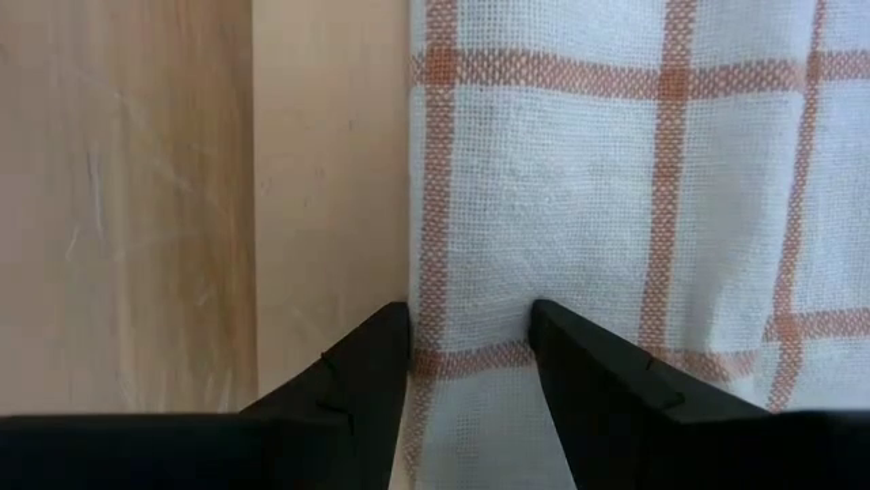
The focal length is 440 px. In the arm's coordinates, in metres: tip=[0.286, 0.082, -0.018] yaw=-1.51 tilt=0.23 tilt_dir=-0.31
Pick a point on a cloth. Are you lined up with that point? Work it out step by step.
Cloth: at (642, 129)
Spot straight below the gripper: (474, 321)
Gap right in the image ~ 0.037 m
Gap up in the image ~ 0.046 m
Image right, in the arm's axes = (cos(yaw), sin(yaw)) = (cos(-1.51), sin(-1.51)) = (0.061, -0.998)
Image up, in the arm's axes = (-sin(yaw), cos(yaw)) = (0.998, 0.061)
Move = gap right * image right + gap up * image up = 0.037 * (0.061, -0.998) + 0.046 * (0.998, 0.061) = (0.048, -0.034) m
Target = tip + move = (0.286, 0.082) + (0.048, -0.034) = (0.334, 0.048) m
Length of the move = sqrt(0.048**2 + (-0.034)**2) = 0.059 m
Lined up (within 0.02 m)? 0.059 >= 0.02, so no
